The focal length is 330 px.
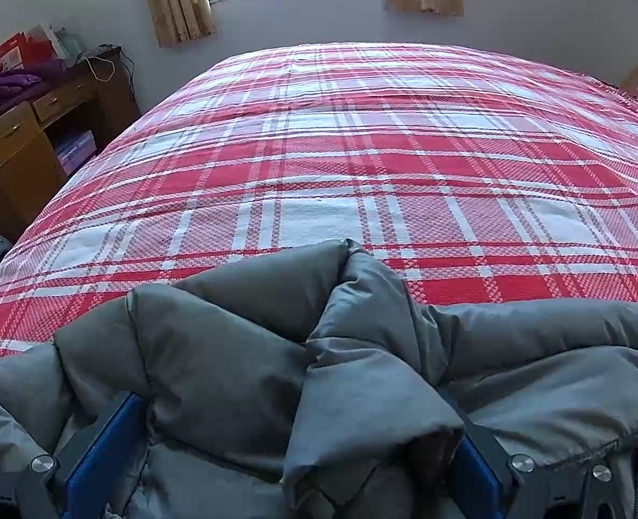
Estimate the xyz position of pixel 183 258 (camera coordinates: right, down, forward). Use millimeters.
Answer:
(-71, -1, 167)

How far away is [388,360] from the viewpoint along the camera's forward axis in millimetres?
81

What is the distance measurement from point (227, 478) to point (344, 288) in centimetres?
6.7

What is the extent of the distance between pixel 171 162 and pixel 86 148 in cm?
156.8

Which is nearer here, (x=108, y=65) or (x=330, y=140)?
(x=330, y=140)

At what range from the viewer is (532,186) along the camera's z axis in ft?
0.667

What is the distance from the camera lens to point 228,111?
1.189 ft

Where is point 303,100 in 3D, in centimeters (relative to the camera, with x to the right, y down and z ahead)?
(-1.4, -19.1, 36.8)

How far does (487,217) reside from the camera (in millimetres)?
178

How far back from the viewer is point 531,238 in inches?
6.42

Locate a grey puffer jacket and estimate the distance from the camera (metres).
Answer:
(222, 357), 0.089 metres

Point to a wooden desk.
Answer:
(7,153)

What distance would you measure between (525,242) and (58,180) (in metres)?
1.592

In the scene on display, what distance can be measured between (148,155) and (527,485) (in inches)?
14.45

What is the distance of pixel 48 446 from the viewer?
0.246 ft

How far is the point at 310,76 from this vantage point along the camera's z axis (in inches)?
19.28

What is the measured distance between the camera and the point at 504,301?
0.135 m

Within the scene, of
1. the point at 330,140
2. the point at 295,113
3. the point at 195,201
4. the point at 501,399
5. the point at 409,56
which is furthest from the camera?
the point at 409,56
